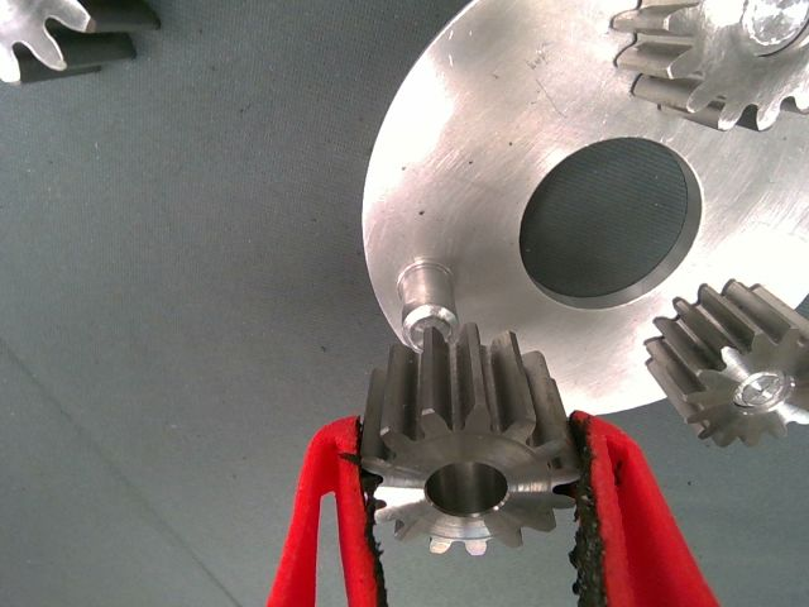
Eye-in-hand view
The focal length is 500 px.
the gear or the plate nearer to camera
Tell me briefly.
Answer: That would be the gear.
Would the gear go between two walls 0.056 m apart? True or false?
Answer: true
